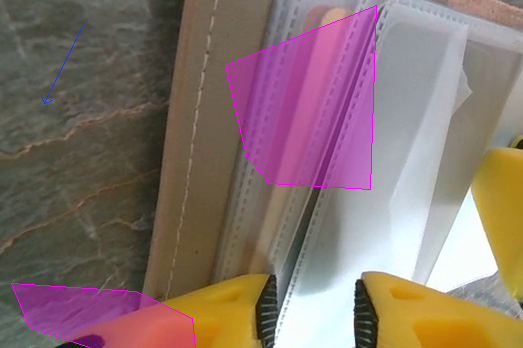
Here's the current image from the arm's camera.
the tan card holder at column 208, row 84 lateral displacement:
Left by 0.7 in
